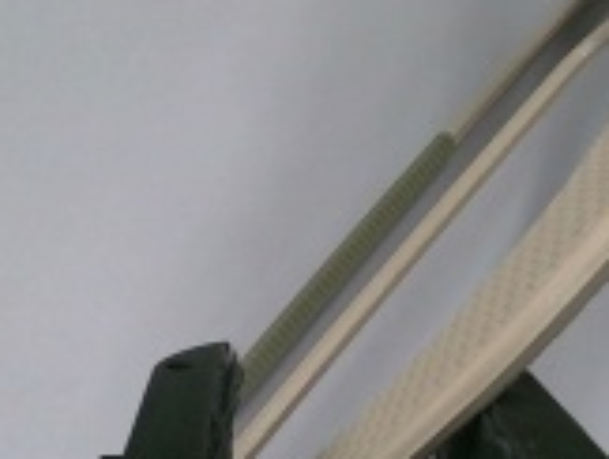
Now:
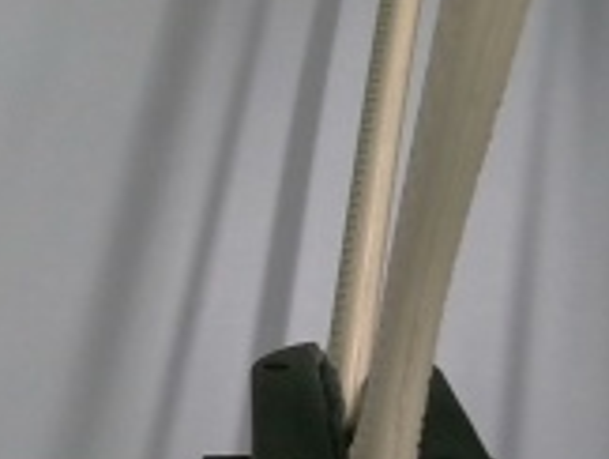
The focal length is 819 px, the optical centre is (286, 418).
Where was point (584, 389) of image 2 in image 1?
out of view
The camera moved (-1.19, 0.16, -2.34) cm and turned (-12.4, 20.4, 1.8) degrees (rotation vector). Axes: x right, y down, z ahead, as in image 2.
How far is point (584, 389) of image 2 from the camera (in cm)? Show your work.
Same point in image 1: out of view, so can't triangulate
Depth by eye ≈ 20.1 cm
